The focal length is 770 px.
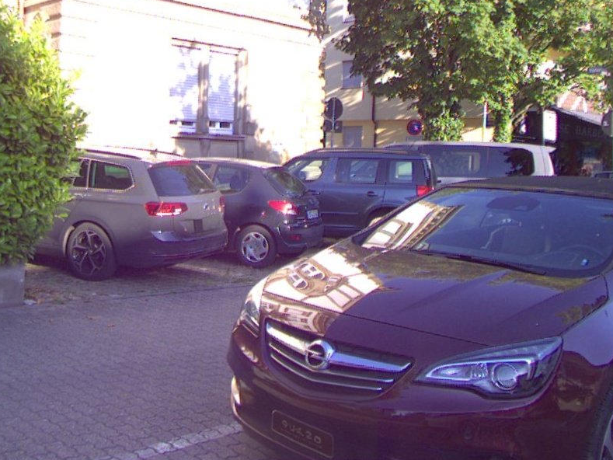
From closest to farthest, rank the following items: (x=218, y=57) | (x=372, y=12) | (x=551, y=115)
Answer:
(x=218, y=57), (x=372, y=12), (x=551, y=115)

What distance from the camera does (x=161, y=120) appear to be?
50.3 ft

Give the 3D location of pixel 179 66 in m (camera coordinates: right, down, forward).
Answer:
(-2.68, -3.32, 15.94)

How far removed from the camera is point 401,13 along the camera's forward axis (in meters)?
18.4

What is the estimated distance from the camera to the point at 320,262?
416cm

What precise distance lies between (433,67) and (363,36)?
6.32ft

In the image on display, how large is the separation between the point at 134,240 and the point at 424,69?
483 inches

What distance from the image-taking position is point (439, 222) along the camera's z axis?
4.41m

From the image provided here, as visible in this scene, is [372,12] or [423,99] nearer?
[423,99]

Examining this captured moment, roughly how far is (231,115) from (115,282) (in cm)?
937

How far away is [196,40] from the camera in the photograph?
16.1 metres

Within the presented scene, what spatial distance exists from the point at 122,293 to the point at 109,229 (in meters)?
1.06

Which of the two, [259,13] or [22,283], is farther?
[259,13]

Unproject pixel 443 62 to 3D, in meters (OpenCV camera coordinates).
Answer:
(3.49, -4.23, 20.84)

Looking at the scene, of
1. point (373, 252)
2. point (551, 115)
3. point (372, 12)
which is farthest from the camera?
point (551, 115)

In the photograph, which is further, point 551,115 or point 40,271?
point 551,115

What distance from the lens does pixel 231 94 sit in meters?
17.2

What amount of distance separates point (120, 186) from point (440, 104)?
12.4 m

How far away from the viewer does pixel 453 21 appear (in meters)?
17.8

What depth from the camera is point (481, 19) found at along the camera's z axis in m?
16.4

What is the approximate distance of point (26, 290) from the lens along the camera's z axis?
7.21 meters

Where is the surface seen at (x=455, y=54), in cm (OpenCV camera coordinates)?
(355, -414, 1942)

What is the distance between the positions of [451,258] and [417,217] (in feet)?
2.62
